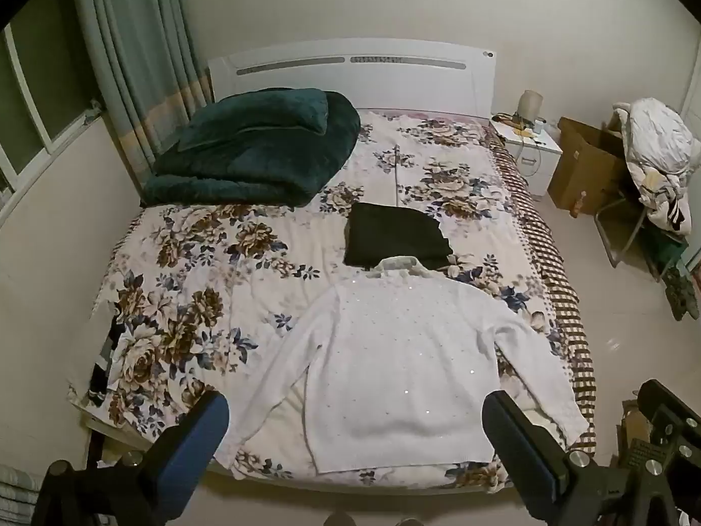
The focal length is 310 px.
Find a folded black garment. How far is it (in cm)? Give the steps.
Position in the image: (397, 238)
Opposite edges: (345, 233), (448, 243)
Size in pixels = √((448 - 345)² + (243 - 233)²) = 103 px
Actual size ≈ 32.4 cm
Distance from the camera = focal length × actual size / size in pixels = 310 × 32.4 / 103 = 97.5 cm
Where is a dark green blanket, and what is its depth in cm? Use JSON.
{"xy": [256, 147], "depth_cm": 106.5}
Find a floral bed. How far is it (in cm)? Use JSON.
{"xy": [201, 273], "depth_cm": 92.4}
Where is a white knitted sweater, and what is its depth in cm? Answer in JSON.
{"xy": [392, 364], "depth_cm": 74.5}
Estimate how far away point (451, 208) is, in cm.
104.5
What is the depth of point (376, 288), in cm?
86.5
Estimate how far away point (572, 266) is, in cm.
153.7
